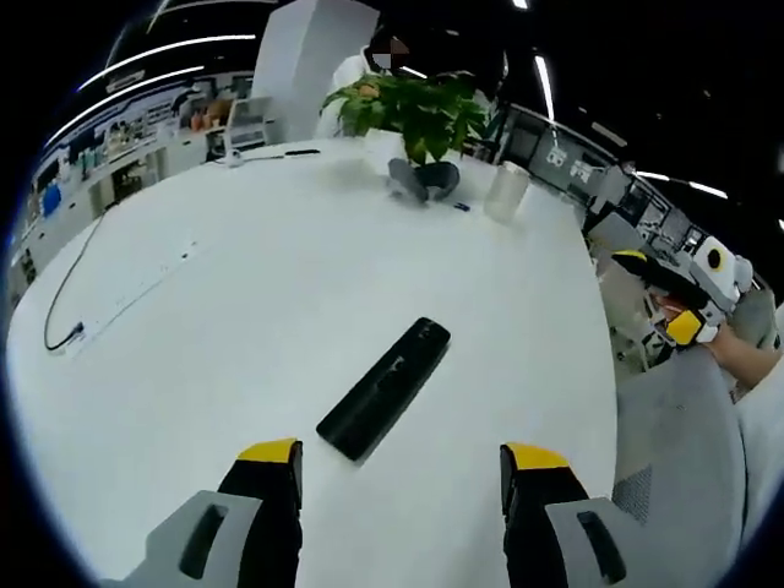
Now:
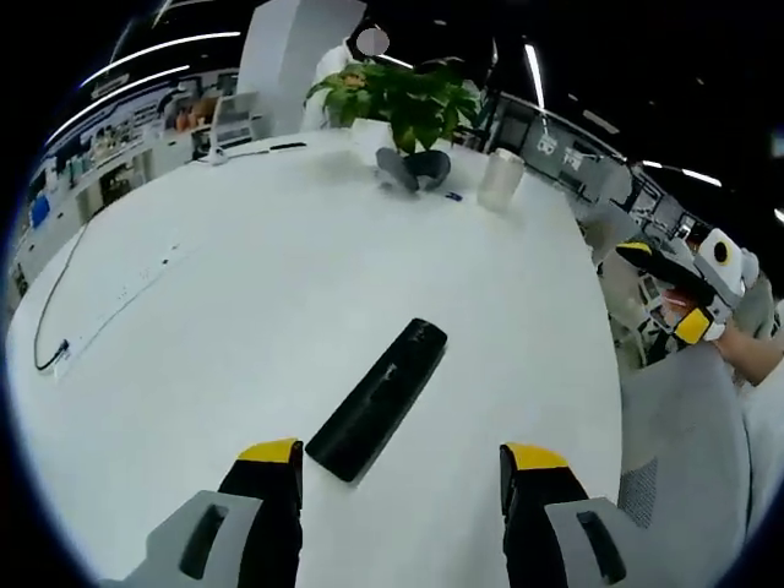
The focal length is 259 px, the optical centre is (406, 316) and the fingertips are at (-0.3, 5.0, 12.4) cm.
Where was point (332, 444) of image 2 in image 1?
[340, 427]
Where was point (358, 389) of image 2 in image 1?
[365, 379]
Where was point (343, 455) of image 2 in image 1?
[350, 436]
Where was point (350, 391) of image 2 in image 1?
[359, 381]
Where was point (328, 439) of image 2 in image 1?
[337, 422]
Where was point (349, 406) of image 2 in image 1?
[356, 395]
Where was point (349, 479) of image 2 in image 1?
[355, 458]
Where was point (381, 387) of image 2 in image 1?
[387, 378]
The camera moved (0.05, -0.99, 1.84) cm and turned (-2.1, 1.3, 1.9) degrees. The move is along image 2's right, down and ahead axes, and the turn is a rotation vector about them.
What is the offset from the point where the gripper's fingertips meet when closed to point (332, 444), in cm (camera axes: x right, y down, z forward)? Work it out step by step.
Match in image 1: (340, 427)
Lens distortion: too large to triangulate
Estimated depth ≈ 14.8 cm
Right of the camera ≈ -4.8 cm
Down from the camera ≈ 8.2 cm
From the fingertips = (right, down, depth) - fingertips = (-4.8, 8.2, 14.8) - (-0.3, 5.0, 12.4) = (-4.5, 3.2, 2.4) cm
Between the fingers? no
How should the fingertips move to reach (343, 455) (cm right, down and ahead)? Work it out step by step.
Match in image 1: (350, 436)
Lens distortion: too large to triangulate
Estimated depth ≈ 14.5 cm
Right of the camera ≈ -4.0 cm
Down from the camera ≈ 8.8 cm
From the fingertips = (right, down, depth) - fingertips = (-4.0, 8.8, 14.5) - (-0.3, 5.0, 12.4) = (-3.7, 3.8, 2.1) cm
Between the fingers? no
